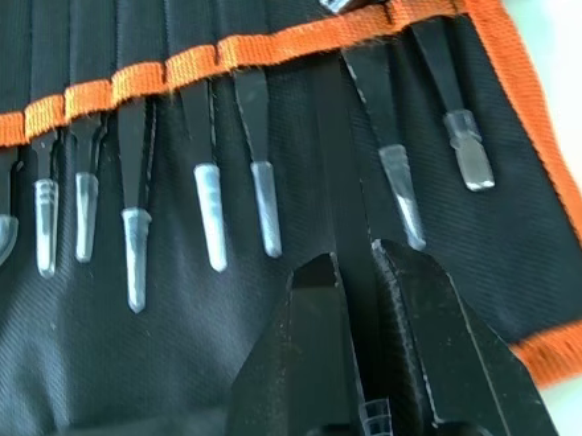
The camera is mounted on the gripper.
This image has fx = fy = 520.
[request] Is the tool roll at (552, 229) more than 0.053 m from where the picture was taken? (yes/no)
[reply] Yes
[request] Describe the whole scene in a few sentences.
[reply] A black fabric pouch with orange edging lies on a pale surface, and several dark tweezer-like tools are tucked under an orange-trimmed band. Their tips are covered with clear or whitish sleeves. Black gripper fingers reach in from the bottom of the view, near a long dark strip running down the middle.
[request] Compared with pixel (331, 292), is pixel (136, 85) closer to the camera? (yes/no)
[reply] No
[request] Measure the straight-line distance from pixel (519, 342) to the tool roll at (552, 229). (Unit: m)
[reply] 0.026 m
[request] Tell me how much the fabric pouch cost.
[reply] I can't tell its price from the photo.
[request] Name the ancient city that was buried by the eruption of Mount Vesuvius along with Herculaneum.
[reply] Pompeii
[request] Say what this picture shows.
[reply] A black fabric tool roll with orange trim holds a row of dark, slim tools with clear-capped tips, with a black gripper in front of it.
[request] Tell me the distance from the viewpoint to the tweezers at (333, 149). (Unit: m)
[reply] 0.123 m
